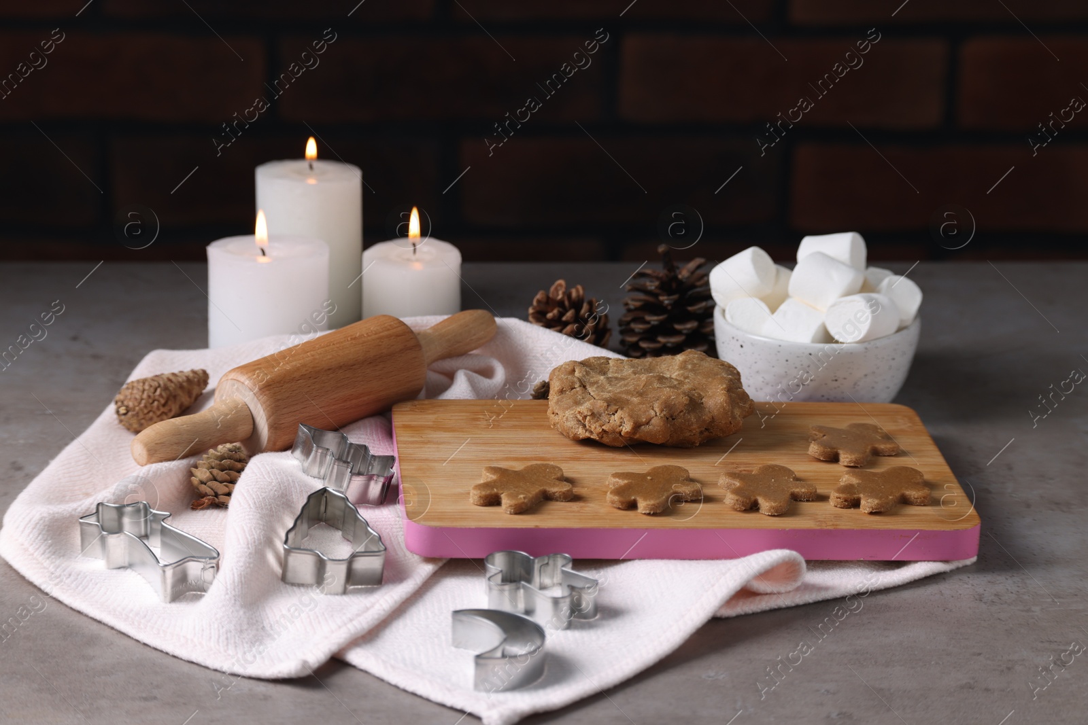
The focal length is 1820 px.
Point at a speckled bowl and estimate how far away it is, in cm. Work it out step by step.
Position in the image: (819, 365)
Edges: (718, 355), (910, 369)
Size in the image = √((910 − 718)² + (369 − 355)²) = 193 px
Physical size ≈ 11.1 cm
Distance = focal length × physical size ÷ size in the image = 1820 × 11.1 ÷ 193 = 104.7 cm
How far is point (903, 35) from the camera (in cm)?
151.8
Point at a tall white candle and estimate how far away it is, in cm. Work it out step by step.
Position in the image: (319, 217)
Edges: (293, 159), (360, 317)
Size in the image = √((360 − 293)² + (317 − 159)²) = 172 px
Physical size ≈ 11.5 cm
Distance = focal length × physical size ÷ size in the image = 1820 × 11.5 ÷ 172 = 121.7 cm
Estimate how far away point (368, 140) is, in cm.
151.0
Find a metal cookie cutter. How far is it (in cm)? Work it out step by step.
Position in the image: (137, 543)
Edges: (81, 516), (215, 578)
Size in the image = √((215 − 81)² + (578 − 516)²) = 148 px
Physical size ≈ 7.2 cm
Distance = focal length × physical size ÷ size in the image = 1820 × 7.2 ÷ 148 = 88.5 cm
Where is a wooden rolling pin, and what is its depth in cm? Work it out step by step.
Position in the image: (315, 385)
Edges: (132, 450), (494, 320)
Size in the image = √((494 − 132)² + (450 − 320)²) = 385 px
Physical size ≈ 21.3 cm
Distance = focal length × physical size ÷ size in the image = 1820 × 21.3 ÷ 385 = 100.7 cm
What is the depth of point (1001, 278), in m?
1.384
